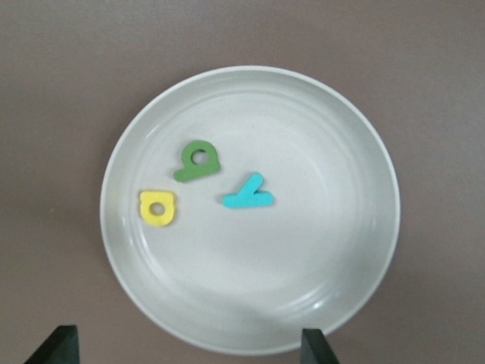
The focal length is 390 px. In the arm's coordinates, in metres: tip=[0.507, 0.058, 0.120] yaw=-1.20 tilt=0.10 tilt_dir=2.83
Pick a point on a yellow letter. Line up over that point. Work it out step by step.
Yellow letter: pixel (156, 207)
Going straight down, the gripper lands at: (212, 247)
Gap right in the picture ≈ -0.040 m
Gap up in the picture ≈ 0.030 m
Picture right, in the arm's axes = (cos(yaw), sin(yaw)) = (cos(-1.20), sin(-1.20)) = (0.362, -0.932)
Picture up, in the arm's axes = (-sin(yaw), cos(yaw)) = (0.932, 0.362)
Move = gap right * picture right + gap up * picture up = -0.040 * (0.362, -0.932) + 0.030 * (0.932, 0.362) = (0.013, 0.048) m
Goal = tip + move = (0.507, 0.058) + (0.013, 0.048) = (0.520, 0.106) m
Distance to move = sqrt(0.013^2 + 0.048^2) = 0.050 m
Lined up before the move (within 0.02 m)? 0.050 >= 0.02, so no
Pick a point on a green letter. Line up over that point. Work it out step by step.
Green letter: pixel (196, 160)
Going straight down, the gripper lands at: (212, 247)
Gap right in the picture ≈ -0.010 m
Gap up in the picture ≈ 0.063 m
Picture right, in the arm's axes = (cos(yaw), sin(yaw)) = (cos(-1.20), sin(-1.20)) = (0.362, -0.932)
Picture up, in the arm's axes = (-sin(yaw), cos(yaw)) = (0.932, 0.362)
Move = gap right * picture right + gap up * picture up = -0.010 * (0.362, -0.932) + 0.063 * (0.932, 0.362) = (0.055, 0.032) m
Goal = tip + move = (0.507, 0.058) + (0.055, 0.032) = (0.562, 0.090) m
Distance to move = sqrt(0.055^2 + 0.032^2) = 0.064 m
Lined up before the move (within 0.02 m)? 0.064 >= 0.02, so no
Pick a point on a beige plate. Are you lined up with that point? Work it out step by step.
Beige plate: pixel (346, 285)
Going straight down, the gripper lands at: (212, 247)
Gap right in the picture ≈ 0.095 m
Gap up in the picture ≈ -0.025 m
Picture right, in the arm's axes = (cos(yaw), sin(yaw)) = (cos(-1.20), sin(-1.20)) = (0.362, -0.932)
Picture up, in the arm's axes = (-sin(yaw), cos(yaw)) = (0.932, 0.362)
Move = gap right * picture right + gap up * picture up = 0.095 * (0.362, -0.932) + (-0.025) * (0.932, 0.362) = (0.011, -0.098) m
Goal = tip + move = (0.507, 0.058) + (0.011, -0.098) = (0.518, -0.040) m
Distance to move = sqrt(0.011^2 + (-0.098)^2) = 0.099 m
Lined up (within 0.02 m)? 0.099 >= 0.02, so no
